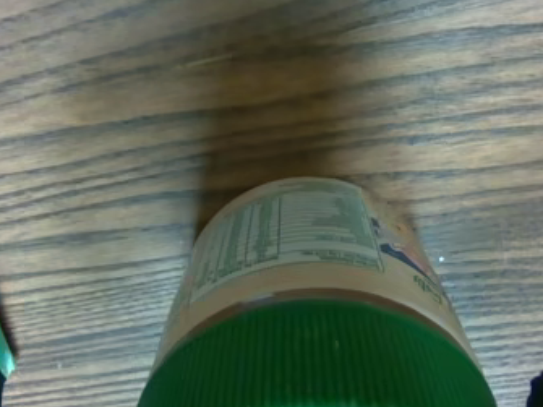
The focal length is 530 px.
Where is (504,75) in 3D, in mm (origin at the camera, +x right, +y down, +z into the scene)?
(59, -32, 131)

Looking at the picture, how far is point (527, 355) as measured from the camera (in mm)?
164

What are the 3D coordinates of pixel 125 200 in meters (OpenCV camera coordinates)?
(-0.040, -0.001, 0.146)

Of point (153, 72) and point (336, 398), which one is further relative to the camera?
point (153, 72)

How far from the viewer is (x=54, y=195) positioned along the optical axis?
0.480 feet

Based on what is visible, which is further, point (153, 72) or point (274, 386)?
point (153, 72)

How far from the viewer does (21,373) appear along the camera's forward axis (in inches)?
6.72

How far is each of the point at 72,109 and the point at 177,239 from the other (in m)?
0.045

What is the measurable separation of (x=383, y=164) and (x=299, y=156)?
0.075 feet

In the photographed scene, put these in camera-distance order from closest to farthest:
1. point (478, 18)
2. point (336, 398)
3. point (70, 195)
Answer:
1. point (336, 398)
2. point (478, 18)
3. point (70, 195)

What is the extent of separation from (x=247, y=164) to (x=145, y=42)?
0.131 feet

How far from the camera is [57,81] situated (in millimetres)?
134

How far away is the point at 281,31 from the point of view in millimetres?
128

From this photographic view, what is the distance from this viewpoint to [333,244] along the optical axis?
99 millimetres

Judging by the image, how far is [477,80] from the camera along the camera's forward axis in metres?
0.131

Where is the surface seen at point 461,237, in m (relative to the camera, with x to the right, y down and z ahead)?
(0.054, 0.010, 0.148)

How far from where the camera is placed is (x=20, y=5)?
0.127 metres

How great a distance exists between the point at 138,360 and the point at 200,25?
0.105 metres

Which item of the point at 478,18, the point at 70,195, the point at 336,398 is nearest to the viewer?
the point at 336,398

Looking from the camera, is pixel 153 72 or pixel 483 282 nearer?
pixel 153 72

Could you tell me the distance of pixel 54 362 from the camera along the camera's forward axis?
0.169 m

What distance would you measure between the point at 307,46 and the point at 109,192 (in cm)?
6.6

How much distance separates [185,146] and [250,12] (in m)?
0.038
